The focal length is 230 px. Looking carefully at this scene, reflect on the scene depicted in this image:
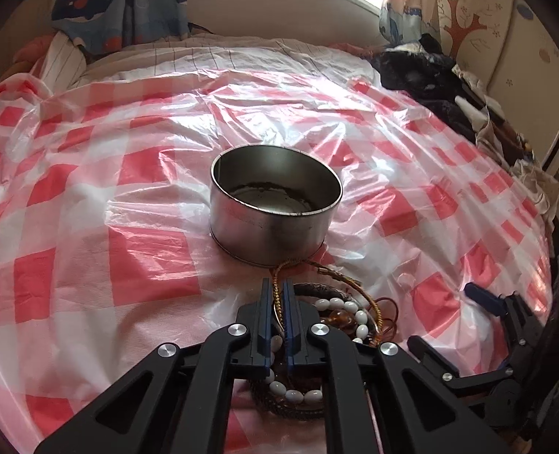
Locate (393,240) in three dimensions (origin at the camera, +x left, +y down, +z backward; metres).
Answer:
(-0.105, 0.013, -0.189)

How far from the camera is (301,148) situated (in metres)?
0.264

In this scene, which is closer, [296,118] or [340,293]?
[340,293]

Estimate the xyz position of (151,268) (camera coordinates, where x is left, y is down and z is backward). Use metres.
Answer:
(0.079, 0.025, -0.122)

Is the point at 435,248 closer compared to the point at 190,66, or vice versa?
the point at 435,248

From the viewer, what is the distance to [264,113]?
0.304 m

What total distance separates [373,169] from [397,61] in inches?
26.85

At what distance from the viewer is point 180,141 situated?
0.216 meters

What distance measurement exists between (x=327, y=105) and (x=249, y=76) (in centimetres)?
18.1

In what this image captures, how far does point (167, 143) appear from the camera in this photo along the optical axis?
0.685ft

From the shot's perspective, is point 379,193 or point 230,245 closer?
point 230,245

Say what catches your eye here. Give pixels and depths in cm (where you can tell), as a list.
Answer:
- white bead bracelet (361,317)
- round metal tin (276,202): 19.9 cm
- gold braided bangle (277,301)

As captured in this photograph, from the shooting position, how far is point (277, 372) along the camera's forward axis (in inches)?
4.13

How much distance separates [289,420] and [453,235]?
0.868ft

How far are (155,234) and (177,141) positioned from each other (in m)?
0.125

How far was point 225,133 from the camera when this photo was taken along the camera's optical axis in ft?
0.817

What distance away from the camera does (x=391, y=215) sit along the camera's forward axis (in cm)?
20.5

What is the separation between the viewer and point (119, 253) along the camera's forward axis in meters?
0.115
